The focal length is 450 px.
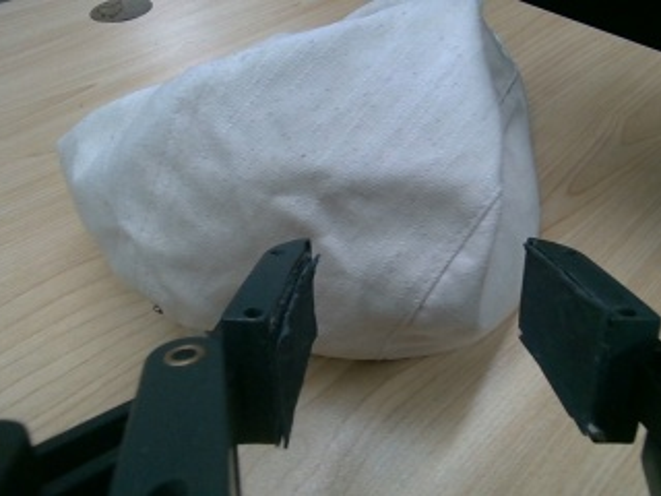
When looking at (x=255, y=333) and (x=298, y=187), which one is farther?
(x=298, y=187)

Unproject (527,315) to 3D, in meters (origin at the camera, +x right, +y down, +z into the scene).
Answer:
(0.042, 0.014, 0.093)

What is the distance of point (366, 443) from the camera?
150 mm

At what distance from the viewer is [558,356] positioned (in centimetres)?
8.1

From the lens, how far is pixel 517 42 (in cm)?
31.5

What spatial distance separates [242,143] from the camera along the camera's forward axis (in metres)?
0.140

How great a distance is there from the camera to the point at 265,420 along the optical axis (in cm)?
7.6

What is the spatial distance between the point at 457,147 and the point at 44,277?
0.186 metres

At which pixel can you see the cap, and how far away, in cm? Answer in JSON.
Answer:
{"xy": [327, 176], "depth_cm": 13.2}

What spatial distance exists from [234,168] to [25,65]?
0.954 feet

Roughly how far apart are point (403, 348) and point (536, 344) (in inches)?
2.55

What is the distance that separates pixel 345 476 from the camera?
0.474 ft

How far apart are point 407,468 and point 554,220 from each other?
13.3 cm

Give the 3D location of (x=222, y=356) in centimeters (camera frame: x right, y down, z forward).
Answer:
(-1.6, 1.6, 6.9)

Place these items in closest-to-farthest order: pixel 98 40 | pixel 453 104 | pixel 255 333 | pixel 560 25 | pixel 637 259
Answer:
pixel 255 333
pixel 453 104
pixel 637 259
pixel 560 25
pixel 98 40

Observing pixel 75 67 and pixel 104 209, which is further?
pixel 75 67

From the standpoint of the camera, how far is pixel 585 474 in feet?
0.447

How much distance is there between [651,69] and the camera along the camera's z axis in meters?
0.281
